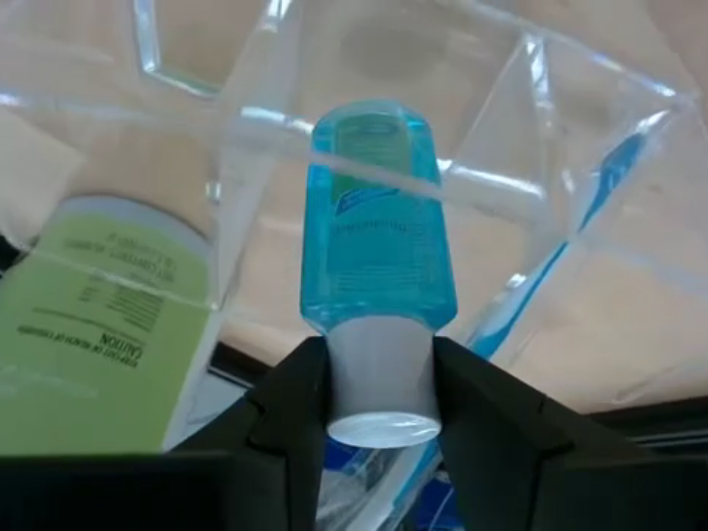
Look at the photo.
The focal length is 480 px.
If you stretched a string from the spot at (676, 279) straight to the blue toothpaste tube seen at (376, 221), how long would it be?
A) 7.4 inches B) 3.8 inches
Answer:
A
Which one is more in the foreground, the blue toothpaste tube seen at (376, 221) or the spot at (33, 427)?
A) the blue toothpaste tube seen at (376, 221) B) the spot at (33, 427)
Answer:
A
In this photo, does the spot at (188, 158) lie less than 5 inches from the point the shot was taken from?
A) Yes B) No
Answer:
B
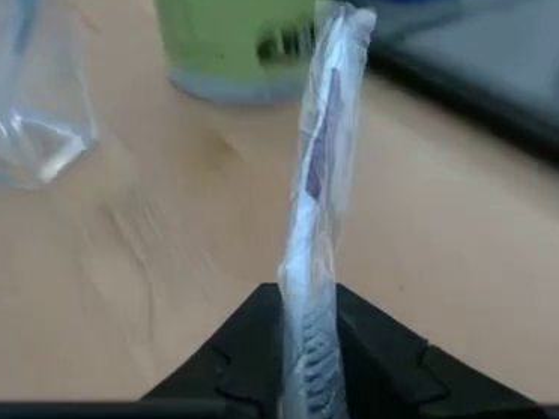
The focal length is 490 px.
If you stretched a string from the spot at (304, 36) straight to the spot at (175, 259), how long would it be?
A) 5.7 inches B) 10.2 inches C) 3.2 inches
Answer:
A
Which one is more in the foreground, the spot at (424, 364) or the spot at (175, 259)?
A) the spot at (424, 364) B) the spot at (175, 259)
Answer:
A
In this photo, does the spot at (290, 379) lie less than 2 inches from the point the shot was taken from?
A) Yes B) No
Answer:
B
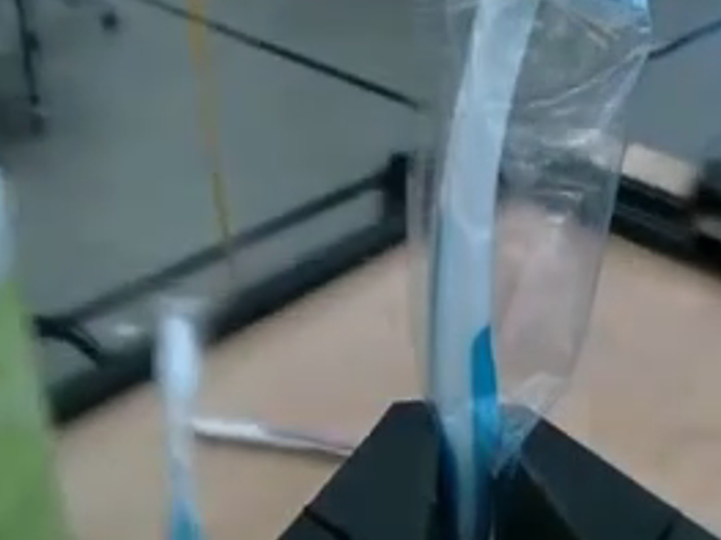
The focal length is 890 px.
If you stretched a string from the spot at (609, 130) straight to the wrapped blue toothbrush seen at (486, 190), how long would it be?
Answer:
0.7 inches
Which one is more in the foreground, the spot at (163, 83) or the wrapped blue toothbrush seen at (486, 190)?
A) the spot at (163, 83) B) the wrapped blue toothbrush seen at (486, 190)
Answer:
B
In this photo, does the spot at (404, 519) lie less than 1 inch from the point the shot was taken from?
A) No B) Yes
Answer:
A
